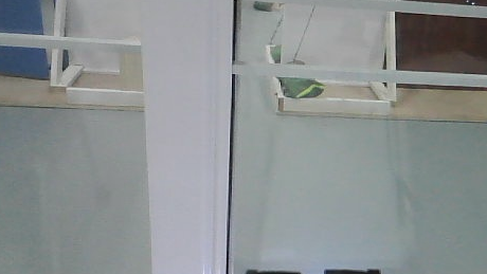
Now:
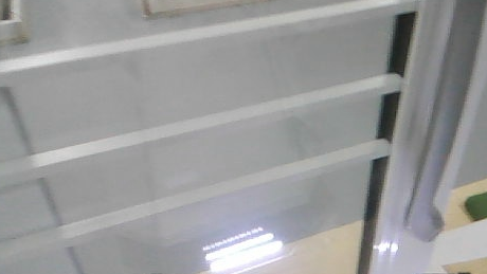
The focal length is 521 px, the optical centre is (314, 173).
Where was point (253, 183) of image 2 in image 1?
[392, 80]
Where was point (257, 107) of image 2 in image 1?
[414, 6]
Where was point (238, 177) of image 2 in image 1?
[383, 69]
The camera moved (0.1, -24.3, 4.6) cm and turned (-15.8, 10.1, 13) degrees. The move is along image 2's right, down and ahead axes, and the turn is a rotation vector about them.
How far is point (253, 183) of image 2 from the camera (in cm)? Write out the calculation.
In image 1: (392, 80)
Lens distortion: small
Without the rotation = (392, 80) rotated by (15.8, -10.1, -13) degrees = (261, -84)
Parallax in y = -84 - 183 = -267 px
Pixels from centre = -84 - 173 = -257 px
Depth = (focal length * move down - pixels from centre * move ahead) / parallax = (521 * (-24.3) - (-257) * 4.6) / (-267) = (-12660.3 - (-1182.2)) / (-267) = -11478.1 / (-267) = 43.0 cm
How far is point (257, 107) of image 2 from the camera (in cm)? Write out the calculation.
In image 1: (414, 6)
Lens distortion: small
Without the rotation = (414, 6) rotated by (15.8, -10.1, -13) degrees = (266, -179)
Parallax in y = -179 - 107 = -286 px
Pixels from centre = -179 - 173 = -352 px
Depth = (focal length * move down - pixels from centre * move ahead) / parallax = (521 * (-24.3) - (-352) * 4.6) / (-286) = (-12660.3 - (-1619.2)) / (-286) = -11041.1 / (-286) = 38.6 cm
